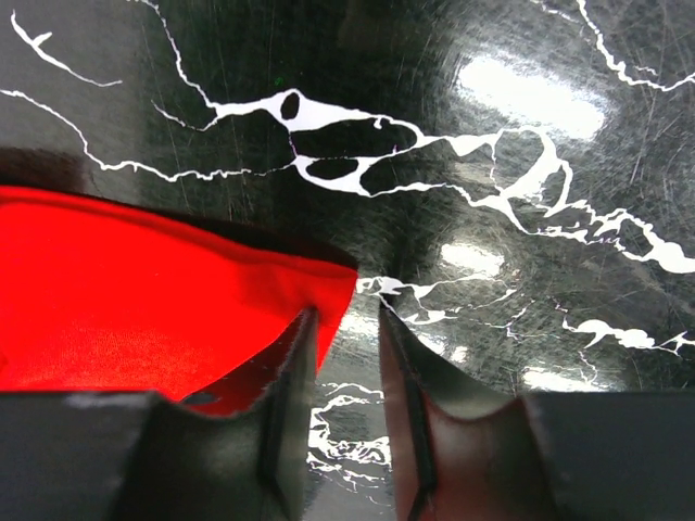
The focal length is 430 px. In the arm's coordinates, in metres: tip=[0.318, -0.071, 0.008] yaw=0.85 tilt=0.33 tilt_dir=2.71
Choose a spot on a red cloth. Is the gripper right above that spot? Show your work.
Red cloth: at (124, 299)
Spot straight below the gripper: (347, 319)
Gap right in the image ≈ -0.080 m
Gap up in the image ≈ 0.006 m
Image right, in the arm's axes = (cos(yaw), sin(yaw)) = (cos(0.85), sin(0.85)) = (0.660, 0.751)
Image up, in the arm's axes = (-sin(yaw), cos(yaw)) = (-0.751, 0.660)
Move = gap right * image right + gap up * image up = -0.080 * (0.660, 0.751) + 0.006 * (-0.751, 0.660) = (-0.057, -0.056) m
Target = tip + move = (0.318, -0.071) + (-0.057, -0.056) = (0.261, -0.127) m
Distance to move = sqrt((-0.057)^2 + (-0.056)^2) = 0.080 m
Lined up (within 0.02 m)? 0.080 >= 0.02, so no
